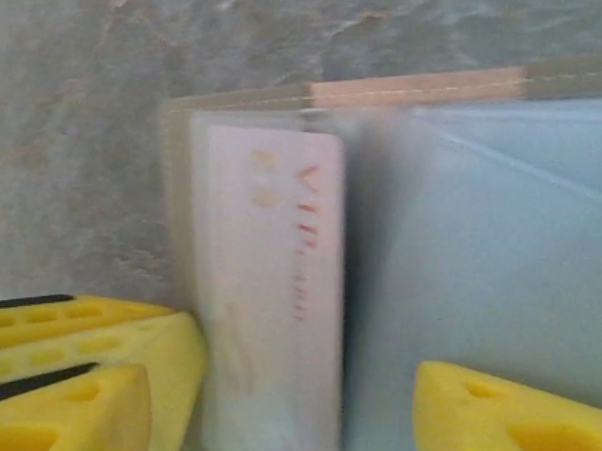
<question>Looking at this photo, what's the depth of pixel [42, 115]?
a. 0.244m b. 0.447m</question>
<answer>a</answer>
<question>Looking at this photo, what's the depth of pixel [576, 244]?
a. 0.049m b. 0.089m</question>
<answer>b</answer>
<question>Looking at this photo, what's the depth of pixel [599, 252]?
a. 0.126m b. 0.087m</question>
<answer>b</answer>
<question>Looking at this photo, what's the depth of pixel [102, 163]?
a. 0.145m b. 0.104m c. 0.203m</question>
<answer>c</answer>
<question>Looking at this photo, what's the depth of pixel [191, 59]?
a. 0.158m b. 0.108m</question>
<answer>a</answer>
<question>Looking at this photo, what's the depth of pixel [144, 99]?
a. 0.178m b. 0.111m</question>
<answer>a</answer>
